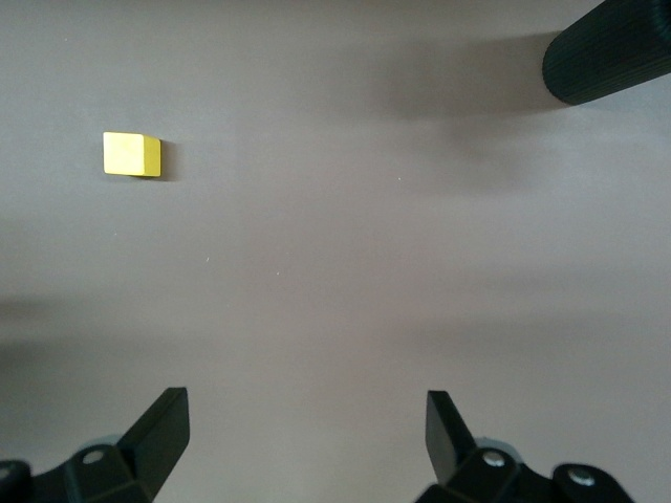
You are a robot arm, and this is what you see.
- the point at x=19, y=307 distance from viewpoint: 56.8 cm
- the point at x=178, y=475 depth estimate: 60.4 cm
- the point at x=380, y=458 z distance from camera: 59.4 cm
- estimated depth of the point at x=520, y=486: 9.9 cm
